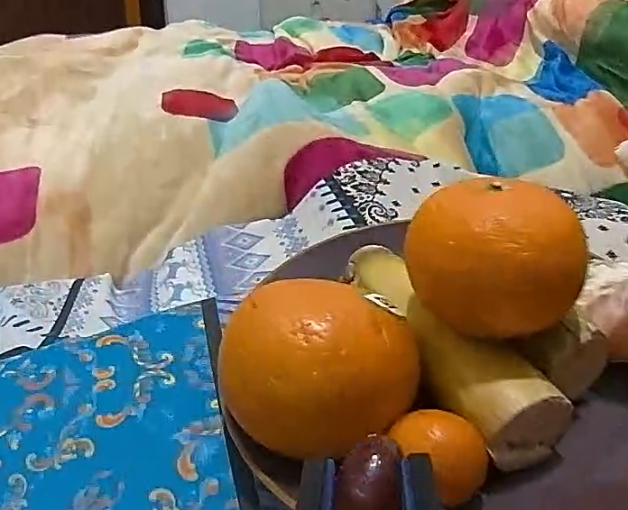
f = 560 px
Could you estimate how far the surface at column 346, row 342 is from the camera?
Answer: 6.3 inches
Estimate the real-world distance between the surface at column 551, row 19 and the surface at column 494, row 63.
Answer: 4.9 inches
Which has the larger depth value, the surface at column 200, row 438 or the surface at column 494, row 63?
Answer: the surface at column 494, row 63
